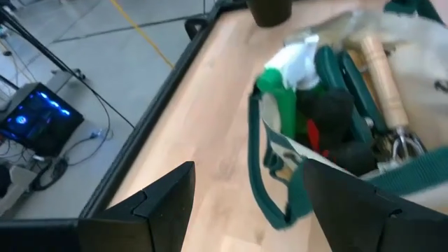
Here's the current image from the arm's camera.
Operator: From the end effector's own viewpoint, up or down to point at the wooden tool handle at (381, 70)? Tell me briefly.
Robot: Up in the wrist-cam view.
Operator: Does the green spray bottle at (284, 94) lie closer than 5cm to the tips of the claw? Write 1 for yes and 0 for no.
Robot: 0
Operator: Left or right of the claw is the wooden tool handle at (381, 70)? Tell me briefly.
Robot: I'd say right.
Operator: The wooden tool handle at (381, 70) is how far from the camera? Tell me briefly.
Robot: About 19.9cm.
